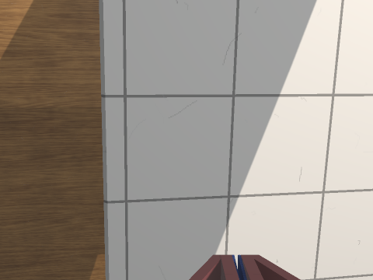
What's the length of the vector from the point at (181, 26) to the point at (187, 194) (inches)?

3.5 inches

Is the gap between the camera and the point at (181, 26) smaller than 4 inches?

no

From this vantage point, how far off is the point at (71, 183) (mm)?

1101 millimetres

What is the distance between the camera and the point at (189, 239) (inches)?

10.5 inches

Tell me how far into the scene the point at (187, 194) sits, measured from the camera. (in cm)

26.0 centimetres

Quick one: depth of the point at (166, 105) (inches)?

9.7 inches

